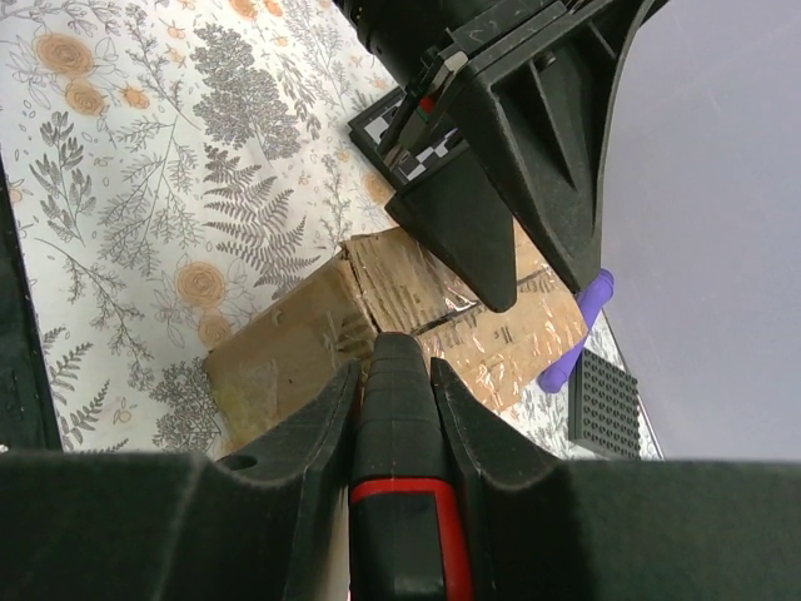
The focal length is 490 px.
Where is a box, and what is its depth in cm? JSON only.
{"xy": [384, 284], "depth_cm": 23.3}
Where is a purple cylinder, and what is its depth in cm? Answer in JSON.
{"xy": [596, 301], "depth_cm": 69.1}
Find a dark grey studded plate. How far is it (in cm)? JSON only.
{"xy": [602, 393], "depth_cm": 65.3}
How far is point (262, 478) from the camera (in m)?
0.064
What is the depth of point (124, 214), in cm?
38.3
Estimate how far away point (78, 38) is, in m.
0.405
